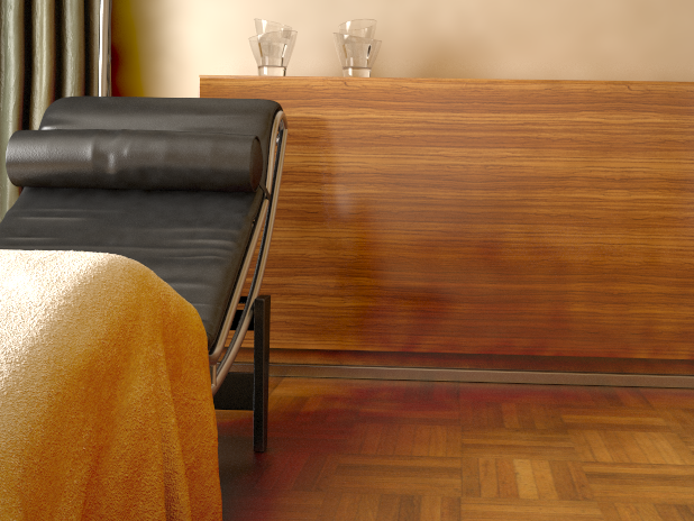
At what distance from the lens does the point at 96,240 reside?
7.11ft

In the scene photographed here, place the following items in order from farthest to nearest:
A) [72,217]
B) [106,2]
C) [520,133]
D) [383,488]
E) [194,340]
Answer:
1. [520,133]
2. [106,2]
3. [72,217]
4. [383,488]
5. [194,340]

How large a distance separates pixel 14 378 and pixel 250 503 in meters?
0.95

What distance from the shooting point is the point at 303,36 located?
11.0ft

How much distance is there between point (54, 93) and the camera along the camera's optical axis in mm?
3122

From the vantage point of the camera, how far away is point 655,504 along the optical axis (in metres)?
1.92

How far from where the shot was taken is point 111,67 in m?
3.44

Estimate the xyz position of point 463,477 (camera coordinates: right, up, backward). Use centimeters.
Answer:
(24, -44, -208)

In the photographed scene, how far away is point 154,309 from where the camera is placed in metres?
1.41

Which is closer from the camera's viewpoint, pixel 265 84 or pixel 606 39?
pixel 265 84

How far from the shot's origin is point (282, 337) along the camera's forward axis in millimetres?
3009

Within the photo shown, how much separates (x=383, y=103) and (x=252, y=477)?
4.13 feet

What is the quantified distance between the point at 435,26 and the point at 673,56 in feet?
2.65

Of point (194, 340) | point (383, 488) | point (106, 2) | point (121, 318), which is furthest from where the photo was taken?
point (106, 2)

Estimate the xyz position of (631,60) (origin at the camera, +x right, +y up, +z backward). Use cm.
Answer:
(96, 67, -324)

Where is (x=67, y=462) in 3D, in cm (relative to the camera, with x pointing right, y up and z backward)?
(-30, -22, -113)

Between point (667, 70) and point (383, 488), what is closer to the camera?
point (383, 488)

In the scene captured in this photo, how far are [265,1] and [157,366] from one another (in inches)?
87.3

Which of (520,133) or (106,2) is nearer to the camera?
(106,2)

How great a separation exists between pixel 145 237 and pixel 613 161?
1412mm

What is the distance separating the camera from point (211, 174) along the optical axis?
2214mm

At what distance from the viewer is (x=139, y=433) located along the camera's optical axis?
4.29 ft

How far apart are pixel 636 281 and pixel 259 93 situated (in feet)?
4.07
